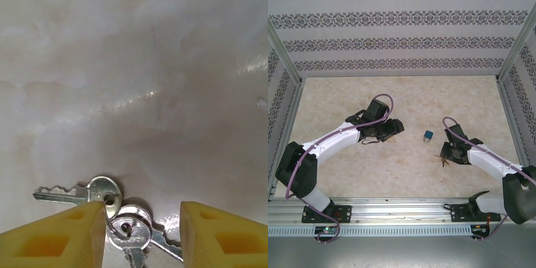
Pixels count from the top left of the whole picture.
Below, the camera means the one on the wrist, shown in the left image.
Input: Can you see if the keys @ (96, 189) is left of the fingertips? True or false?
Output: true
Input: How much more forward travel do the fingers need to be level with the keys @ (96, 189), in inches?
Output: 1.1 inches
